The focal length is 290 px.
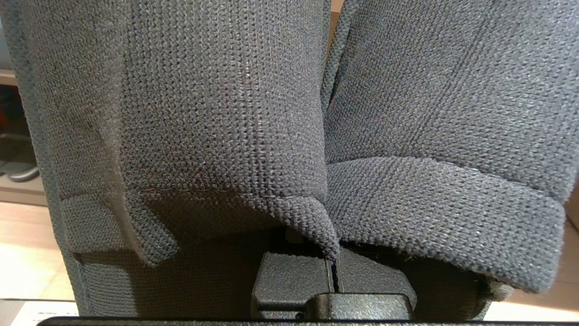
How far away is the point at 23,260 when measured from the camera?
73.0 cm

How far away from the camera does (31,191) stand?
79.7cm

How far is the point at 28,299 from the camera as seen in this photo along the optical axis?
0.67 metres

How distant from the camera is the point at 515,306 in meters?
0.73

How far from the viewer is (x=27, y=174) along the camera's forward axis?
80.4 centimetres

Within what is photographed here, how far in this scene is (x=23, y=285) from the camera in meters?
0.69

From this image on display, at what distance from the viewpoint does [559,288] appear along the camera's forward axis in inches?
30.38

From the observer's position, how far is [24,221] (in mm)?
805

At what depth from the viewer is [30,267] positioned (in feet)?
2.36
